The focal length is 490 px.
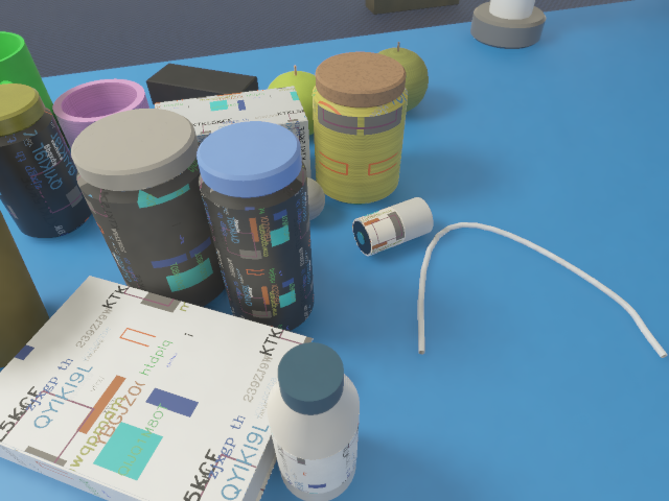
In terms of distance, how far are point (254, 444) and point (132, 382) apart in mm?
86

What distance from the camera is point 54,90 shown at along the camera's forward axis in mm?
627

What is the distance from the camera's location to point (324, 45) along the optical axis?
0.719m

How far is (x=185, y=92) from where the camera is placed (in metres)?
0.567

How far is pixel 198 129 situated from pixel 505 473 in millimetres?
339

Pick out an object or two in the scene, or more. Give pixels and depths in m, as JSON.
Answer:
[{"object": "battery", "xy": [392, 225], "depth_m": 0.397}, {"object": "jar", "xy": [259, 220], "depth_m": 0.272}]

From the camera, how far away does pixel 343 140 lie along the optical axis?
0.408 meters

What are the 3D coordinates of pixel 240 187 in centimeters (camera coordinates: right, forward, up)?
(-5.0, 25.8, 3.4)

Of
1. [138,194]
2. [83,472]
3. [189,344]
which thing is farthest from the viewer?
[189,344]

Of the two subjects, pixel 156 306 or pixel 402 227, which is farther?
pixel 402 227

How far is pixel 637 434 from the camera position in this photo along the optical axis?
0.303 m

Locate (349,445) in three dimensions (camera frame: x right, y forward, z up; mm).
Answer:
(8, 241, -97)

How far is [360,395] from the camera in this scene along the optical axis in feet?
1.060

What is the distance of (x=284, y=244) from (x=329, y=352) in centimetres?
8.9

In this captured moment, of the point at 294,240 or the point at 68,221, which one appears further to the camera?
the point at 68,221

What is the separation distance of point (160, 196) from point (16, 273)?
0.115 m

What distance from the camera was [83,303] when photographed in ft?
1.097

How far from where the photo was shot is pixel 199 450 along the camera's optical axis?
0.262 m
